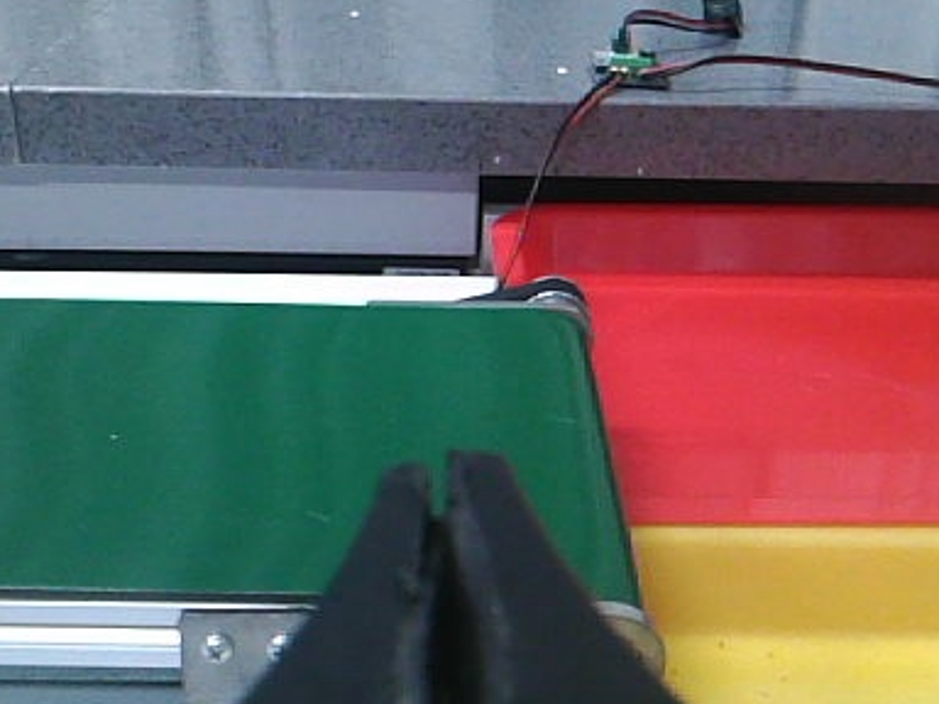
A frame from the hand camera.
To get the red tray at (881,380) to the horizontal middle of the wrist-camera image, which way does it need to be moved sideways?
left
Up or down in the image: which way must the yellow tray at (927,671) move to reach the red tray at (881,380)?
up
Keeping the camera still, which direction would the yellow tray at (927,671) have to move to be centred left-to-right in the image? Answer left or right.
left
